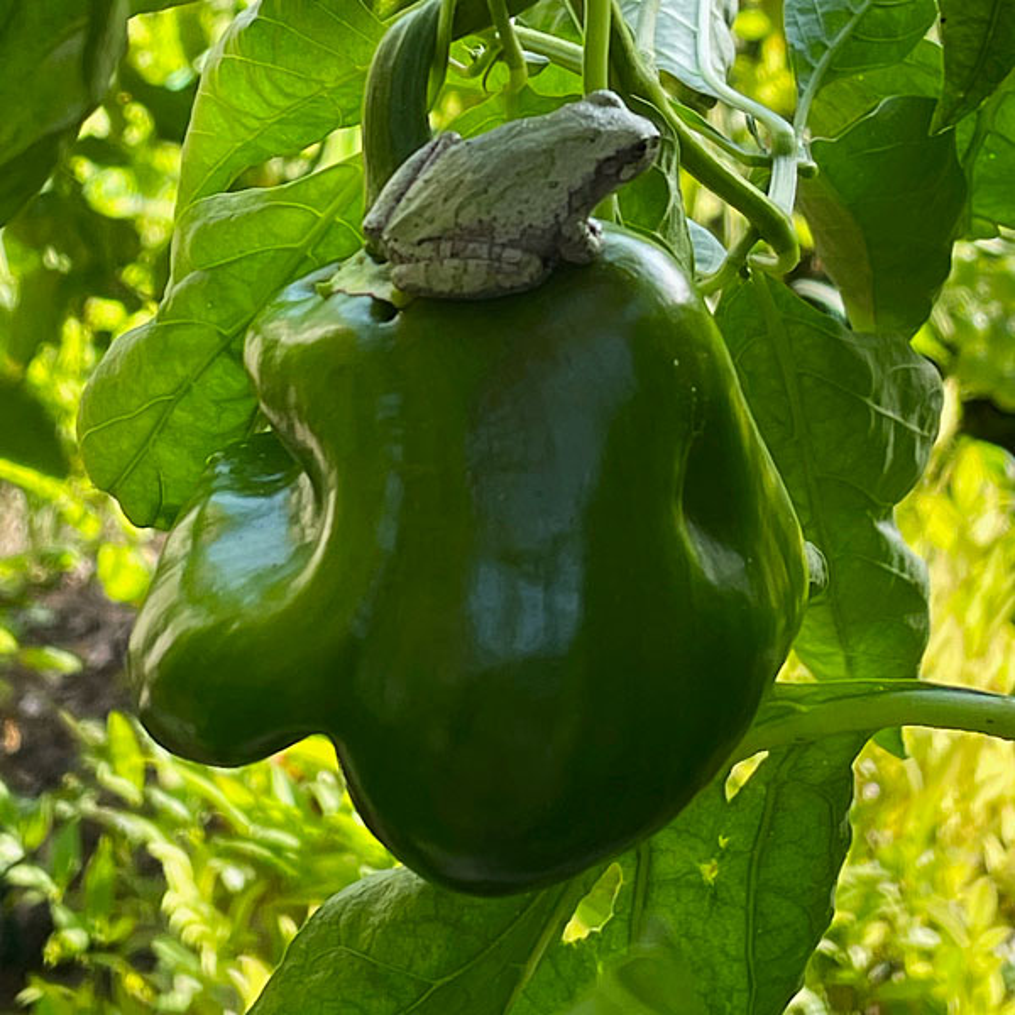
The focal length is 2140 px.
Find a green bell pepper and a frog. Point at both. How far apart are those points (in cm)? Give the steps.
Green bell pepper: pixel (484, 567), depth ≈ 27.2 cm
Frog: pixel (506, 198), depth ≈ 26.9 cm
Difference across the image ≈ 4.7 cm
Depth difference = 27.2 − 26.9 = 0.3 cm
Straight-line distance = √(difference across the image² + depth difference²) = √(4.7² + 0.3²) = 4.7 cm
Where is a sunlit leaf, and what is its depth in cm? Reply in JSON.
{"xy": [203, 337], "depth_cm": 38.5}
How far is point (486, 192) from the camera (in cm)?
26.8
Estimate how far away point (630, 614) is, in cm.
27.5
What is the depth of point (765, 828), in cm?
39.7
